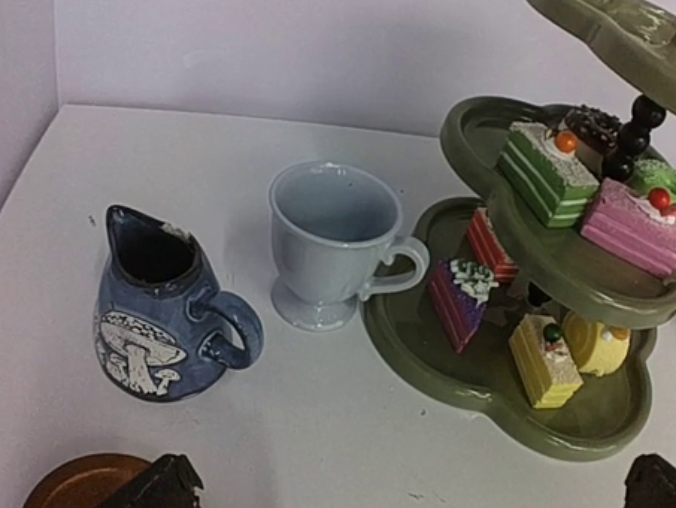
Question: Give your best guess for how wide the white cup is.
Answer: 3.5 inches

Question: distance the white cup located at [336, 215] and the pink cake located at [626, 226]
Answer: 7.7 inches

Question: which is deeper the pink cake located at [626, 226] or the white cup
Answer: the white cup

